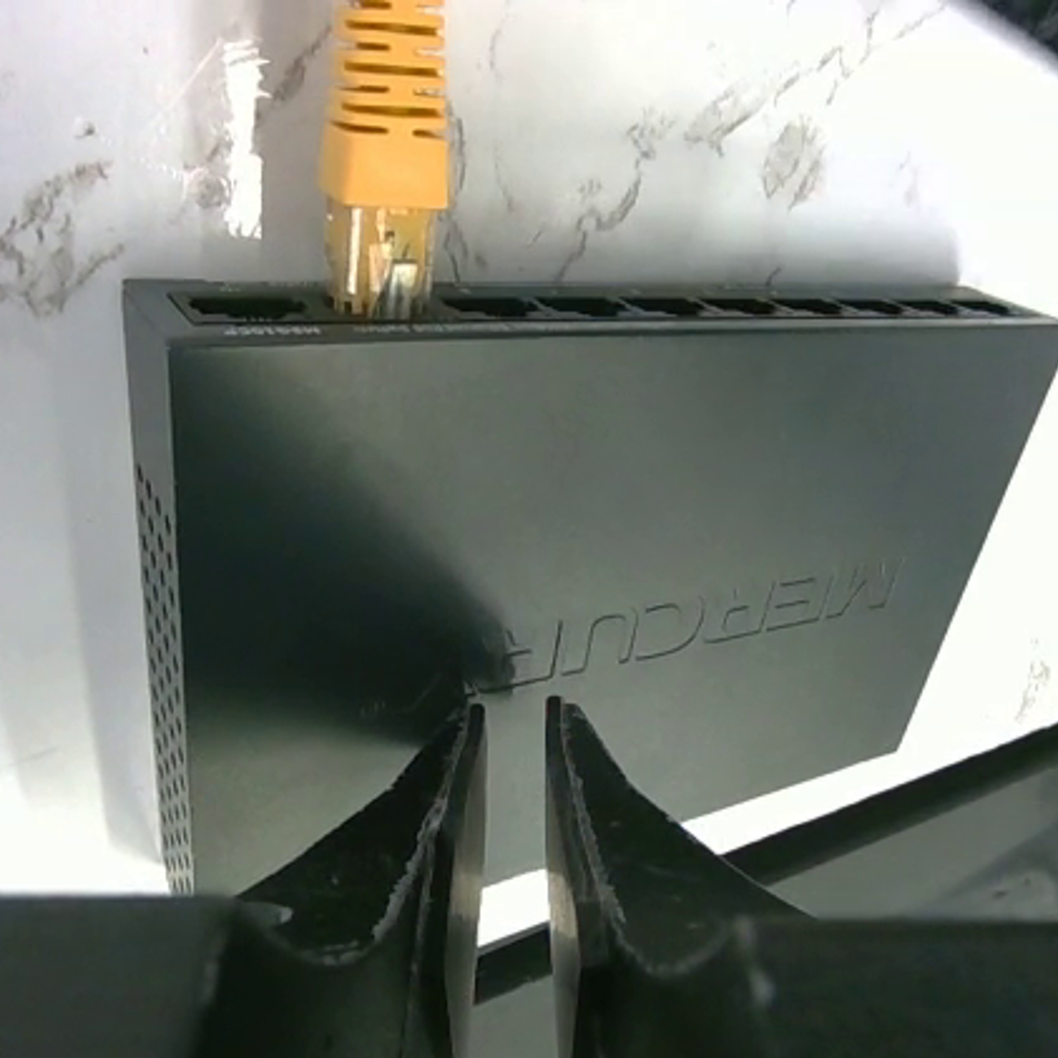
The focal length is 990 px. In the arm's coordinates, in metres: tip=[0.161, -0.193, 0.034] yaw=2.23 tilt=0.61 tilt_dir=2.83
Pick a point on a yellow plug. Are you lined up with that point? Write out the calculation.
Yellow plug: at (385, 152)
Where the gripper would land if it went straight down: (494, 715)
Offset right in the image ≈ -0.009 m
Offset up in the image ≈ 0.079 m
Image right, in the arm's axes = (cos(yaw), sin(yaw)) = (cos(2.23), sin(2.23)) = (-0.612, 0.790)
Image up, in the arm's axes = (-sin(yaw), cos(yaw)) = (-0.790, -0.612)
Move = offset right * image right + offset up * image up = -0.009 * (-0.612, 0.790) + 0.079 * (-0.790, -0.612) = (-0.057, -0.055) m
New position = tip + move = (0.161, -0.193) + (-0.057, -0.055) = (0.104, -0.248) m
Length of the move = sqrt((-0.057)^2 + (-0.055)^2) = 0.079 m
Lined up (within 0.02 m)? 0.079 >= 0.02, so no
